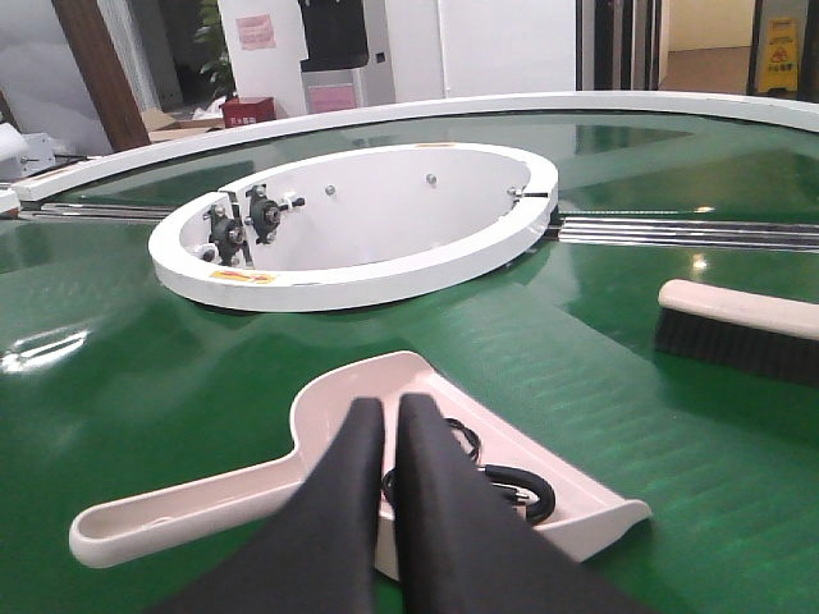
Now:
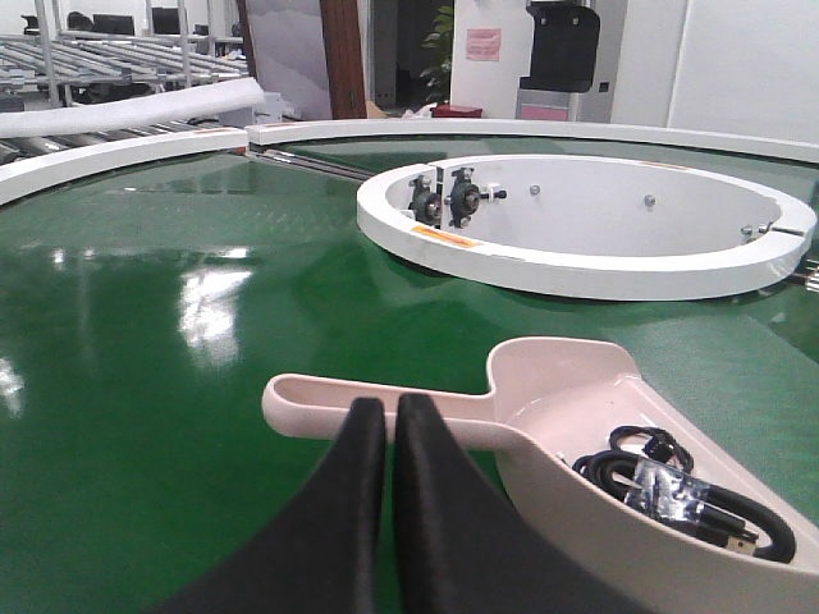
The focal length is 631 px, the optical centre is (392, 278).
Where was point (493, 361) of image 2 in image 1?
[295, 413]
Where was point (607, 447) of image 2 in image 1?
hidden
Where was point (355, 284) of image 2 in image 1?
[165, 347]
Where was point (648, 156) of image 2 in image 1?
[425, 131]
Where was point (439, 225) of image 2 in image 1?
[247, 247]
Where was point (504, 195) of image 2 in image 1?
[303, 201]
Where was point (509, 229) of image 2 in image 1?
[316, 232]
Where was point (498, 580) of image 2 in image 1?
on the gripper
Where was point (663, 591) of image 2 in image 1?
hidden
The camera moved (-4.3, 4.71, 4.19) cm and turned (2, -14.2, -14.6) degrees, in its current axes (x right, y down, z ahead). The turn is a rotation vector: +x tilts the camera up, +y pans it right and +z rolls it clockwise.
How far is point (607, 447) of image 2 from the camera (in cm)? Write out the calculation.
In image 1: hidden, so can't triangulate
Depth ≈ 40.0 cm
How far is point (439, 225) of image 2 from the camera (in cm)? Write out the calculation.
In image 1: (247, 247)
Lens distortion: small
Corrected for the turn = (247, 247) rotated by (-2, 14.2, 14.6) degrees = (414, 254)
Shift in y = 254 − 225 = 29 px
Pixels from centre = 254 − 278 = -24 px
Depth = (focal length × move down − pixels from centre × move ahead) / shift = (631 × 4.71 − (-24) × 4.19) / 29 = (2972.01 − (-100.56)) / 29 = 3072.57 / 29 = 106.0 cm
